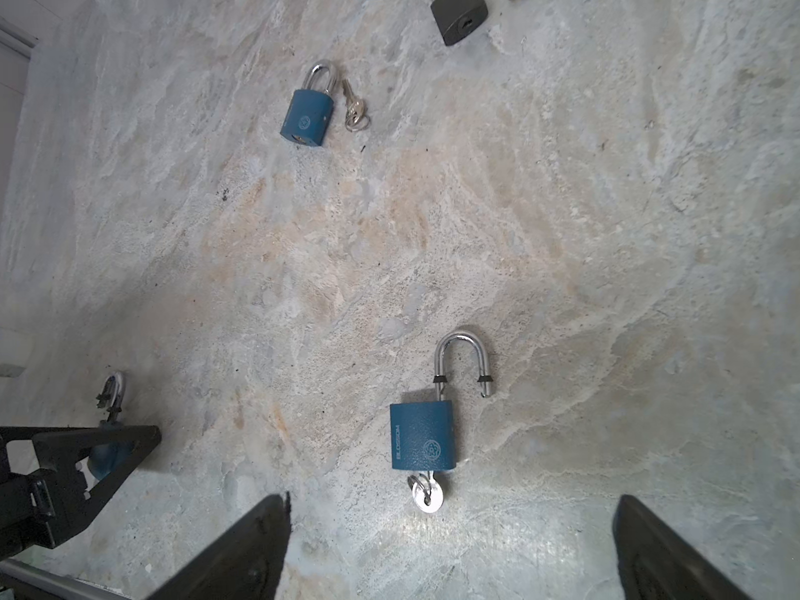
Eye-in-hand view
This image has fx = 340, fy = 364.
Question: Quick one: lateral offset from the jaws to the keyed blue padlock near (x=421, y=421)? Round it. Reply in plain English.
Answer: The off-center distance of the keyed blue padlock near (x=421, y=421) from the gripper centerline is 1 cm left.

Question: Can you tell me the distance from the gripper's fingers to the small key near (x=357, y=121)? Round it. Reply in plain English.
Answer: The gap from the gripper tips to the small key near (x=357, y=121) is around 26 cm.

Question: Tool tip moves 4 cm along its heading. Still short of the keyed blue padlock near (x=421, y=421) afterwards?
Answer: Yes

